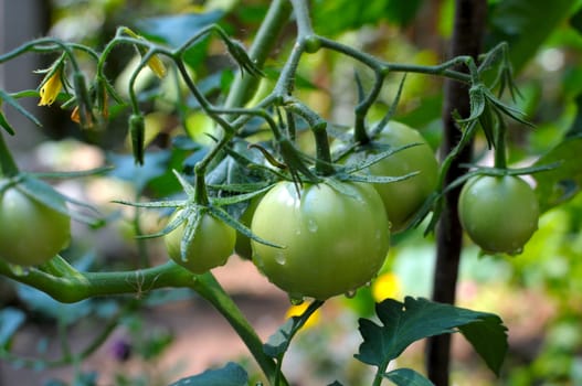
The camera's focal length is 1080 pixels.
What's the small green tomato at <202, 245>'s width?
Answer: approximately 2.4 centimeters
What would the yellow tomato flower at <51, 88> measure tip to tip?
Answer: approximately 1.5 centimeters
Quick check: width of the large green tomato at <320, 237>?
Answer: approximately 4.8 centimeters
